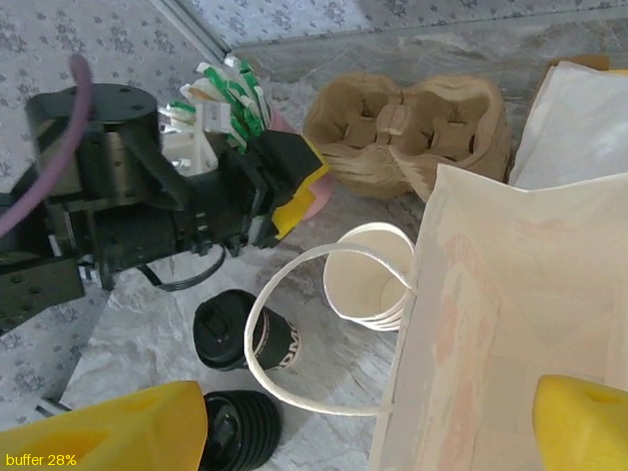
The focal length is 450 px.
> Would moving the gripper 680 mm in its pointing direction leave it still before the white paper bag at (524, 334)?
no
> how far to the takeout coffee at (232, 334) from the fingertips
I'd put it at 409 mm.
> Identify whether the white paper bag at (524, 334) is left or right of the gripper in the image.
I'm going with right.
